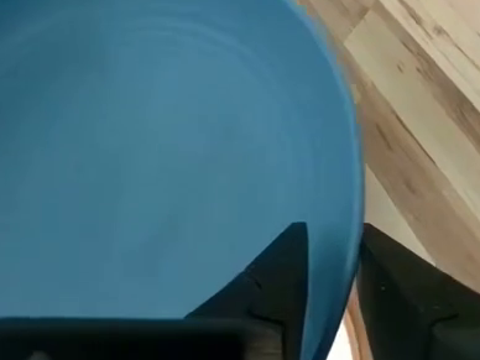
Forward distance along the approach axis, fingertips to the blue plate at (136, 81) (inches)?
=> 2.6
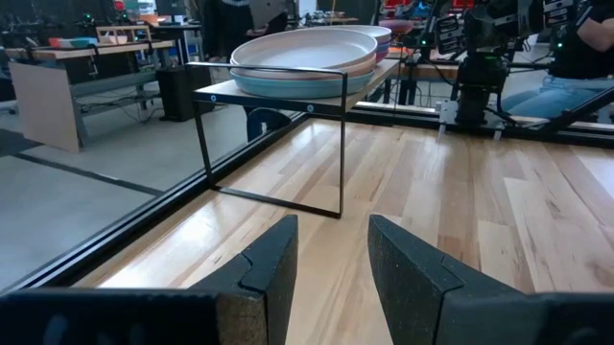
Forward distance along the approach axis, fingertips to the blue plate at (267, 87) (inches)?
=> 10.2
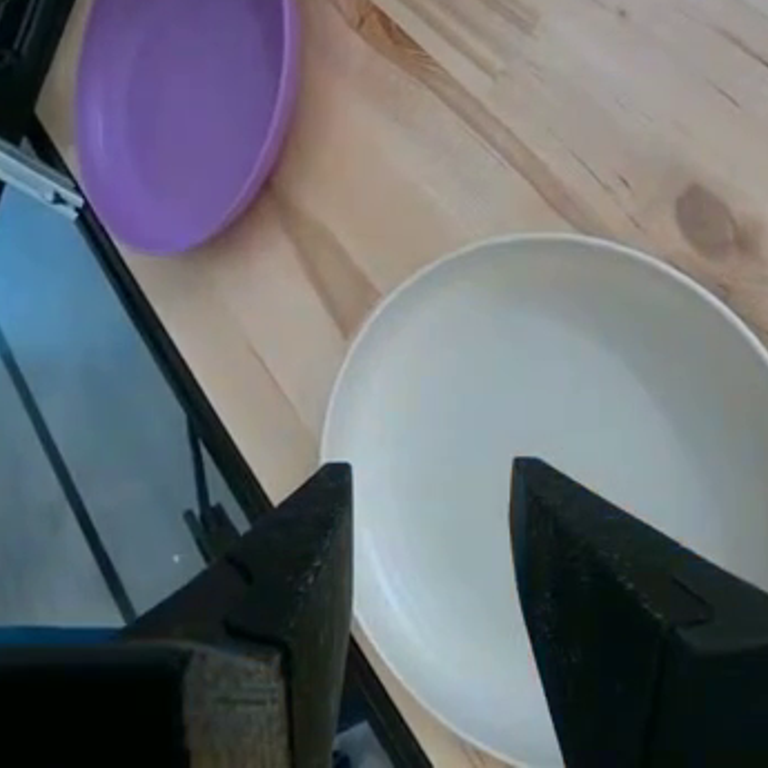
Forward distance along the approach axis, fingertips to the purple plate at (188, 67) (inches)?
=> 14.6
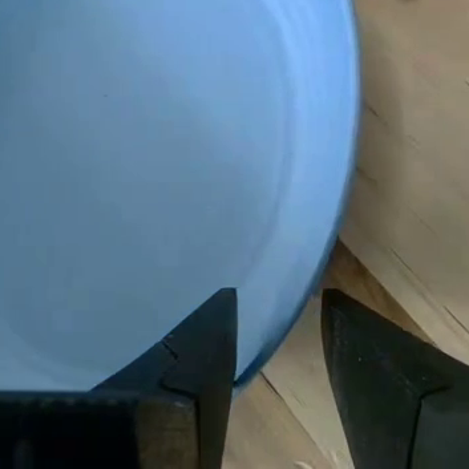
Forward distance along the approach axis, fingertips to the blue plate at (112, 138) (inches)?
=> 2.3
